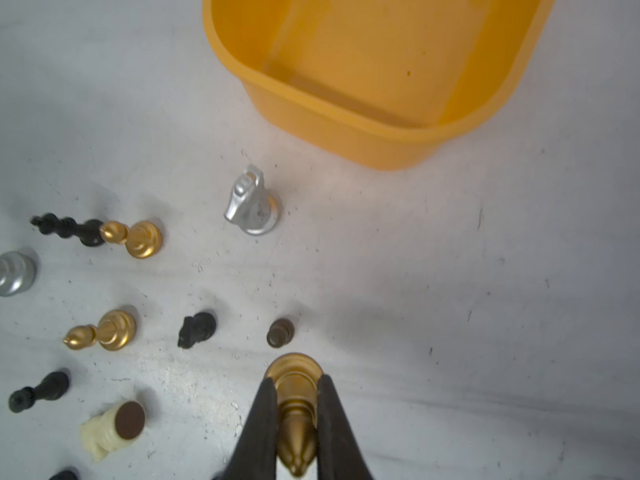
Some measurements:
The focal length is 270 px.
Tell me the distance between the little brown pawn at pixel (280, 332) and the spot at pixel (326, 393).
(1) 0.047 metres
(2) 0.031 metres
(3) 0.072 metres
3
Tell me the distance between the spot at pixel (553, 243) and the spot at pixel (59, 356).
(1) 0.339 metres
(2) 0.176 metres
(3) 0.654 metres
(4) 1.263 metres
1
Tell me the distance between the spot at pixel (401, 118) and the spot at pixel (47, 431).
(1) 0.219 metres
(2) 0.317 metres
2
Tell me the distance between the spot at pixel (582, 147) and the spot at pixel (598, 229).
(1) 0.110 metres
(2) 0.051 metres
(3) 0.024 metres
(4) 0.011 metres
2
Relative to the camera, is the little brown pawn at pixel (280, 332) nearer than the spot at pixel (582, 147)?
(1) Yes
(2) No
1
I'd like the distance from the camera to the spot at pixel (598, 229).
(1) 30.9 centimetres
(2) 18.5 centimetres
2
